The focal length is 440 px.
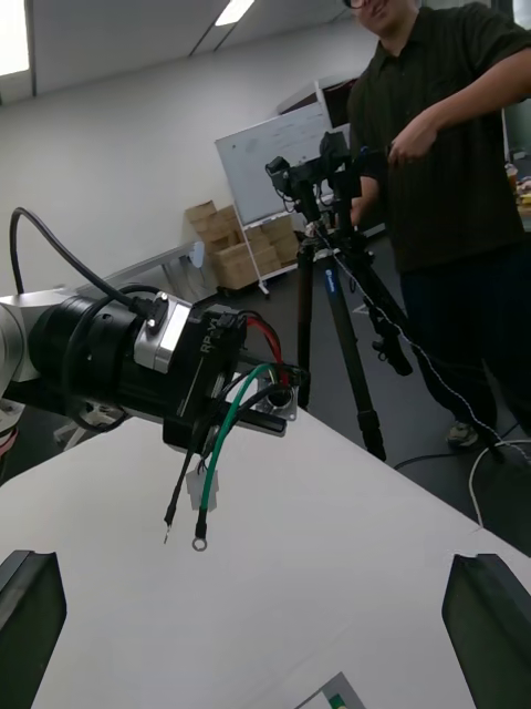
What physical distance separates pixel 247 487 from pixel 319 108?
4447 mm

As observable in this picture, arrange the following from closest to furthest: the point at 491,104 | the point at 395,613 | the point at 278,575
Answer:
the point at 395,613 < the point at 278,575 < the point at 491,104

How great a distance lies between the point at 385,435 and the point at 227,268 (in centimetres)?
316.2

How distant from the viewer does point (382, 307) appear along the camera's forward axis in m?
1.048

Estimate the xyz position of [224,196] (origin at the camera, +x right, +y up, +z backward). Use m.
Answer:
(-0.409, 1.839, -5.023)

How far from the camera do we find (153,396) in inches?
12.20

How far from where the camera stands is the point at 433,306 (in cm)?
151.9

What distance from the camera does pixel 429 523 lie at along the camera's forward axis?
587mm

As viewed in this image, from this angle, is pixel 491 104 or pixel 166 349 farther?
pixel 491 104

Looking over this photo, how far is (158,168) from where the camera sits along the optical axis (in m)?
4.747

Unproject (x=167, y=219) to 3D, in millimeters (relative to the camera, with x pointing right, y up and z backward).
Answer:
(-1025, 1516, -4849)

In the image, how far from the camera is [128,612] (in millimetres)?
621

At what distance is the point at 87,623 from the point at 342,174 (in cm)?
97.2

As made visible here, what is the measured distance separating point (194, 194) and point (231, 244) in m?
0.716

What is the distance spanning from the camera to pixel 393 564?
0.550 m

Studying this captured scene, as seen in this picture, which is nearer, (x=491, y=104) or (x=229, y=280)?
(x=491, y=104)

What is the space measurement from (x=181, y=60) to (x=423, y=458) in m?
4.821

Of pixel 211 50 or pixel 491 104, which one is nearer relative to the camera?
pixel 491 104

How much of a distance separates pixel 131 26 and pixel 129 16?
151mm

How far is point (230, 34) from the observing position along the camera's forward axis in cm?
460.3

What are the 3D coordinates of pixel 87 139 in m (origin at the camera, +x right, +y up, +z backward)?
(-1.775, 2.243, -4.464)

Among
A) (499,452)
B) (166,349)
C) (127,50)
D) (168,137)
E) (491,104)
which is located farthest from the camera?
(168,137)

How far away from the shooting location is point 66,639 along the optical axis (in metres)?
0.614
